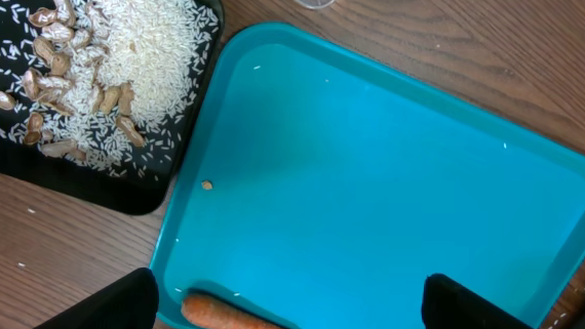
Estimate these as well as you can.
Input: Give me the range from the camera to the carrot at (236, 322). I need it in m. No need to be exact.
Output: 0.32
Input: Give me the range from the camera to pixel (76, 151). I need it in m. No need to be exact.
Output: 0.28
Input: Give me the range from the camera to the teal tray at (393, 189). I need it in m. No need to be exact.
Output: 0.32
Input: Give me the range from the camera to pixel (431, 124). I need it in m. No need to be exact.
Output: 0.31
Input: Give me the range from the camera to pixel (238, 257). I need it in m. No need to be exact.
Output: 0.33
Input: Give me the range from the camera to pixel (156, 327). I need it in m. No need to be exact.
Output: 0.34
